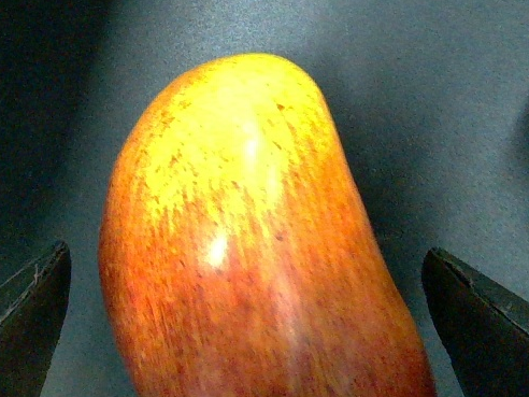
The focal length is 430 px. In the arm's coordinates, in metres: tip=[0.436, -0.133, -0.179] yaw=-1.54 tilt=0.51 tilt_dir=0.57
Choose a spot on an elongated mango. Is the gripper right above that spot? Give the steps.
Elongated mango: at (244, 223)
Where the gripper would land: (244, 260)
Gap right in the picture ≈ 0.005 m
Gap up in the picture ≈ 0.016 m
Picture right, in the arm's axes = (cos(yaw), sin(yaw)) = (cos(-1.54), sin(-1.54)) = (0.031, -1.000)
Picture up, in the arm's axes = (-sin(yaw), cos(yaw)) = (1.000, 0.031)
Move = gap right · picture right + gap up · picture up = 0.005 · (0.031, -1.000) + 0.016 · (1.000, 0.031) = (0.016, -0.005) m
Goal = tip + move = (0.436, -0.133) + (0.016, -0.005) = (0.452, -0.138) m
Distance to move = √(0.016² + (-0.005)²) = 0.017 m
Lined up (within 0.02 m)? 0.017 < 0.02, so yes
